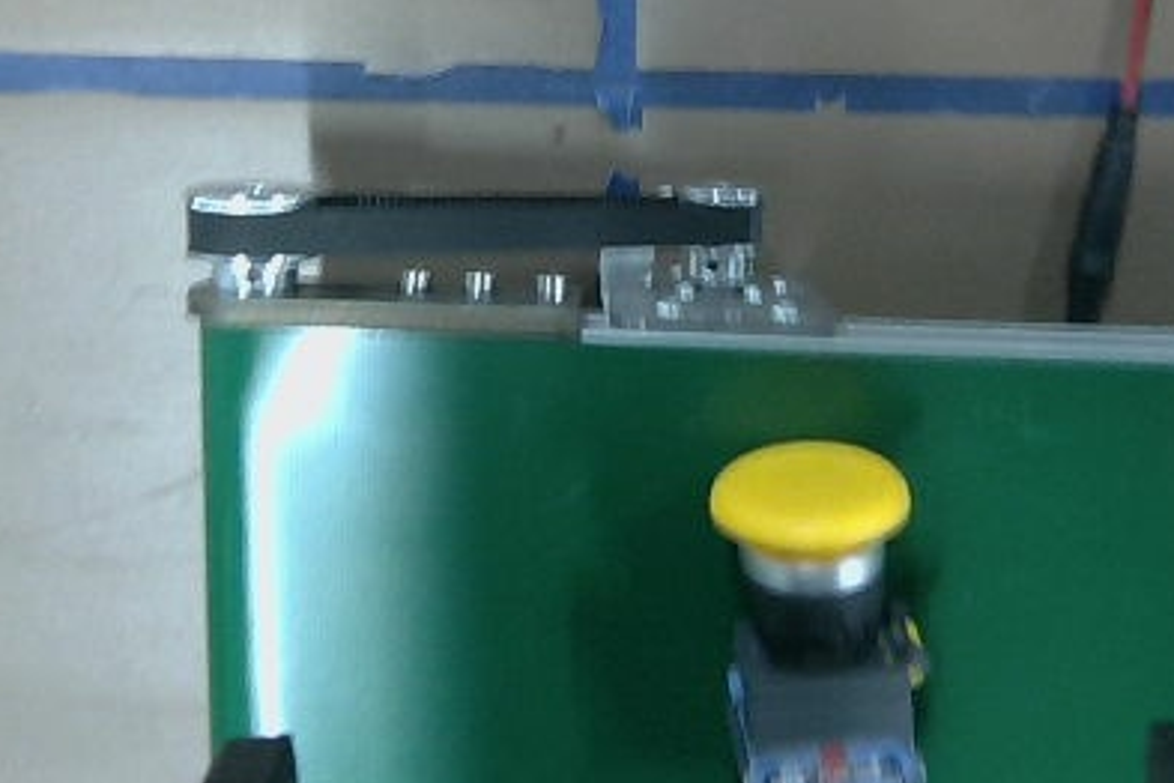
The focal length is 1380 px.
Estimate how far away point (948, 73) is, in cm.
34.5
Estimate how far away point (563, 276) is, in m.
0.299
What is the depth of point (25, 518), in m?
0.366
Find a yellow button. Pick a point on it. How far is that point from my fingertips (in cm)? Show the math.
Where the fingertips would meet: at (710, 759), depth ≈ 16.0 cm
Yellow button: at (796, 497), depth ≈ 27.7 cm
Forward = object depth − fingertip depth = 27.7 − 16.0 = 11.7 cm
Right of the fingertips ≈ 2.6 cm
Down from the fingertips ≈ -1.0 cm
Distance = √(forward² + right² + down²) = √(11.7² + 2.6² + (-1.0)²) = 12.0 cm
